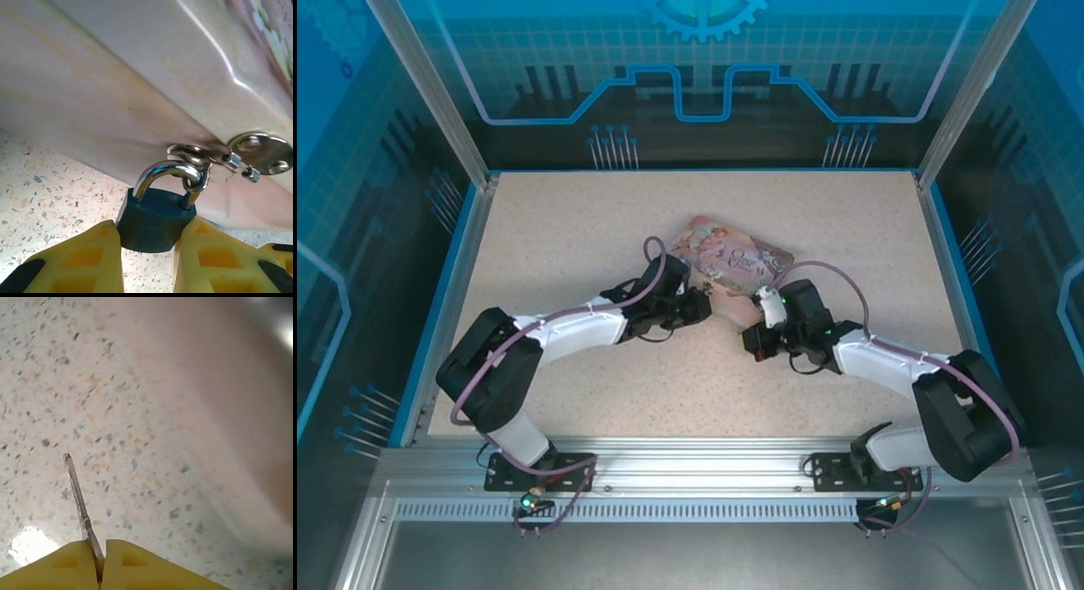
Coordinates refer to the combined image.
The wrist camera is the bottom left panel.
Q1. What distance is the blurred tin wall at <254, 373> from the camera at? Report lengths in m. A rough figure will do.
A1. 0.13 metres

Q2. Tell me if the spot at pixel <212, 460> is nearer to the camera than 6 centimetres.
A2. no

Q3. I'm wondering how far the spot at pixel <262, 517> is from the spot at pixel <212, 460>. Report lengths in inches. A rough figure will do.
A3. 1 inch

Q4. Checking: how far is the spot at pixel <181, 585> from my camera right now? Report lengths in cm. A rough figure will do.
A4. 7 centimetres

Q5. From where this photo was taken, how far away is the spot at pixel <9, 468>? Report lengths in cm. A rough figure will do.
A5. 17 centimetres

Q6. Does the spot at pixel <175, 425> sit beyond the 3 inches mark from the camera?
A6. yes

